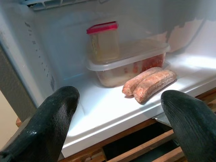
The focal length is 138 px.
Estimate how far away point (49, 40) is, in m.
0.325
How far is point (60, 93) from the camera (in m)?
0.078
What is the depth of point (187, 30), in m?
0.343
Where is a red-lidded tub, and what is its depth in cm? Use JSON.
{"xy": [103, 40], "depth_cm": 27.0}
